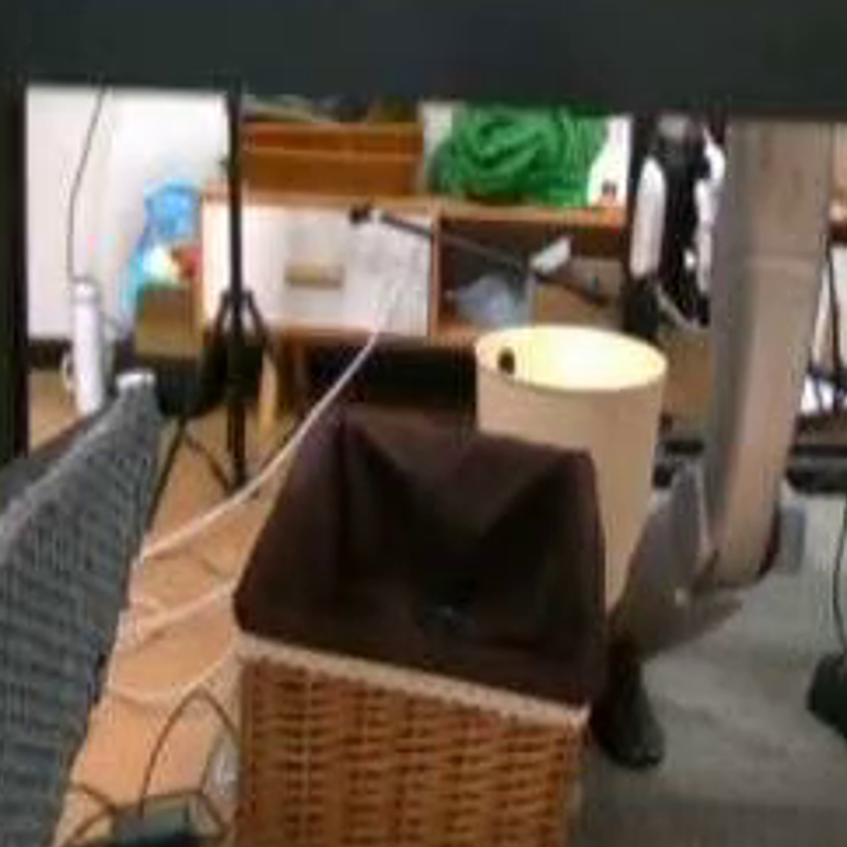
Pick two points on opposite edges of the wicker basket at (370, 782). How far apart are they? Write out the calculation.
Physical size ≈ 28.2 cm
Endpoints: (244, 754), (565, 827)
Apparent size = √((565 − 244)² + (827 − 754)²) = 329 px
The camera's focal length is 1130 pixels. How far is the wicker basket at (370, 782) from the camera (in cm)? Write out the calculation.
Distance = focal length × physical size ÷ apparent size = 1130 × 28.2 ÷ 329 = 96.9 cm
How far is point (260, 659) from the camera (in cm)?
95.1
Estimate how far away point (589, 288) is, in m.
2.15
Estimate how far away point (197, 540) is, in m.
1.91
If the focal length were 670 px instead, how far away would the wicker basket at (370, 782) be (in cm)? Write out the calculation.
Distance = focal length × physical size ÷ apparent size = 670 × 28.2 ÷ 329 = 57.4 cm
